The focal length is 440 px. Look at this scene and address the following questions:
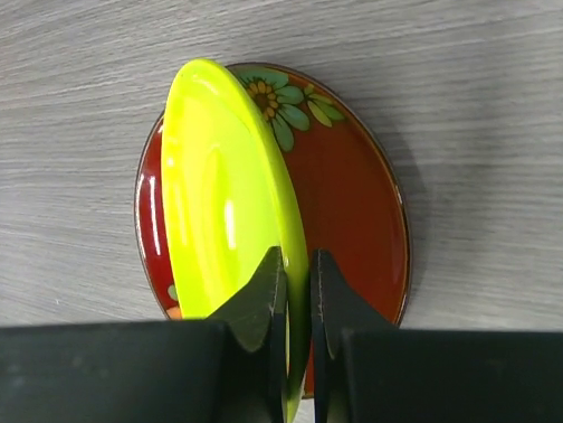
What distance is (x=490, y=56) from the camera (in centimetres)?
15.3

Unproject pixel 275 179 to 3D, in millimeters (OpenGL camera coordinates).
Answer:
(-2, 9, -120)

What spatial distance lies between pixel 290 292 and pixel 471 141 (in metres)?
0.097

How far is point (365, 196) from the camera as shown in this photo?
0.509 ft

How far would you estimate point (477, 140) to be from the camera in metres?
0.160

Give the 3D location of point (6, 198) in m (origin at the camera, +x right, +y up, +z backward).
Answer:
(-0.222, 0.010, -0.366)

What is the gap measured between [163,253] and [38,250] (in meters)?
0.183

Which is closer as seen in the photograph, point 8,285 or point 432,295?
point 432,295

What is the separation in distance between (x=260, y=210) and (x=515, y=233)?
97 millimetres

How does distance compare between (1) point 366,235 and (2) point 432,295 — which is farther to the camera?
(2) point 432,295

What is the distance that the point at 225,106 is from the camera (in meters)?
0.175

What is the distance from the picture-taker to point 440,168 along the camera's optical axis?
0.170 meters

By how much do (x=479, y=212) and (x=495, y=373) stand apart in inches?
5.79

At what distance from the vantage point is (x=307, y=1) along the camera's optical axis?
7.47 inches

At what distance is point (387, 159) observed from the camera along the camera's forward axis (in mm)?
166

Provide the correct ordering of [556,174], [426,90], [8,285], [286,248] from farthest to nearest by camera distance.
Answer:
[8,285] → [426,90] → [556,174] → [286,248]

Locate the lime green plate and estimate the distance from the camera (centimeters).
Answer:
(220, 196), 19.7 centimeters

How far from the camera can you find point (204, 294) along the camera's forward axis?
213 mm

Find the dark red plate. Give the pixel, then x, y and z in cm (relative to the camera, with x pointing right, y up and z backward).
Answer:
(360, 207), at (2.8, 0.1, -15.5)
